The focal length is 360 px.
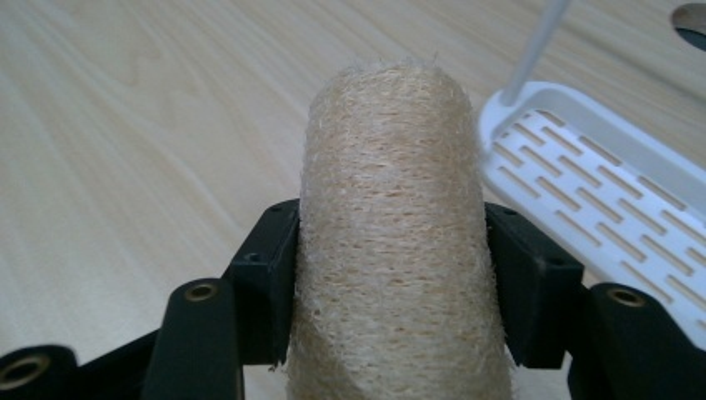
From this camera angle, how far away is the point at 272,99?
19.5 cm

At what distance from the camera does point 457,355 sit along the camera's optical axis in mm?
63

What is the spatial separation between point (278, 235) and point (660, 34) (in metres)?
0.271

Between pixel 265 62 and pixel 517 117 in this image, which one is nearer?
pixel 517 117

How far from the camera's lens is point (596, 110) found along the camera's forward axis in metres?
0.173

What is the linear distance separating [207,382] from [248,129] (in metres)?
0.156

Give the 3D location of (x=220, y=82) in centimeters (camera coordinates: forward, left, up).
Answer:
(20.0, 7.3, 6.5)

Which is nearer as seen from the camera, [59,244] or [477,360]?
[477,360]

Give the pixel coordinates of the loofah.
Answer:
(392, 225)

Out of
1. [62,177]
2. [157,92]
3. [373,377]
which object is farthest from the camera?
[157,92]

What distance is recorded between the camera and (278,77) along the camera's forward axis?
0.202 m

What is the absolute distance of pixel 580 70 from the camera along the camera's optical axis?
205 millimetres

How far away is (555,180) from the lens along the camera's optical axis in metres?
0.170

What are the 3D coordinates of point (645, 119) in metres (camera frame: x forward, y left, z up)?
(0.190, -0.155, 0.042)

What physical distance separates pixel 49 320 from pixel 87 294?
0.016m

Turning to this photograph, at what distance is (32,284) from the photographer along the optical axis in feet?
0.493

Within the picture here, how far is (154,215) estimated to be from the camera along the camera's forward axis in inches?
6.45

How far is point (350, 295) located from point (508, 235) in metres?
0.036
